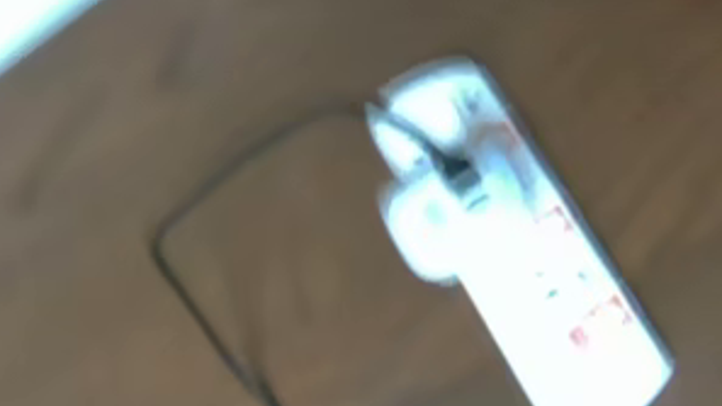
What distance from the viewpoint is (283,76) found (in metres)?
0.502

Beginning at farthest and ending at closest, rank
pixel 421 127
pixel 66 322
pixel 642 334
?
1. pixel 66 322
2. pixel 421 127
3. pixel 642 334

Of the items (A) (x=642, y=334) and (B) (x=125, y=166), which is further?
(B) (x=125, y=166)

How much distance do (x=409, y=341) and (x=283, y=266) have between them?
91 mm

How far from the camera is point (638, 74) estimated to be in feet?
1.392

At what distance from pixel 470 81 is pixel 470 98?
1.1 centimetres

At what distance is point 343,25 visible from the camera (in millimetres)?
495

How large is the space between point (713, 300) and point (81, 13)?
0.456 m

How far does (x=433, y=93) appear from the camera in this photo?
431 mm

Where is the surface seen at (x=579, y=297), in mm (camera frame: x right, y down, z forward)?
(108, 47, 383)

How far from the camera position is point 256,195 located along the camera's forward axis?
0.490m

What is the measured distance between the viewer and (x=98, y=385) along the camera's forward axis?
0.499m

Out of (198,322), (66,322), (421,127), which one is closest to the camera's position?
(421,127)

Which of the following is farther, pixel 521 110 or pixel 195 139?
pixel 195 139

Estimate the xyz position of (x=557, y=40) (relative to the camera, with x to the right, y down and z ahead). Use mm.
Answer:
(111, -91, 444)

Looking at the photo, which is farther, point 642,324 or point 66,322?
point 66,322

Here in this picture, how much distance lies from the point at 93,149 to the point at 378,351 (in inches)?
9.71

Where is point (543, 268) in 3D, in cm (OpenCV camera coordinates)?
(9.1, 3.3, 39.1)

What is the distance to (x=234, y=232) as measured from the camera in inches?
19.25

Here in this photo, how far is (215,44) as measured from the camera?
526mm

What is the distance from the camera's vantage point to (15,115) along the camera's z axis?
0.573 m

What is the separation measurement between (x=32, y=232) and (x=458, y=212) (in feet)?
1.041

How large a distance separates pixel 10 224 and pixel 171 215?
0.425 ft
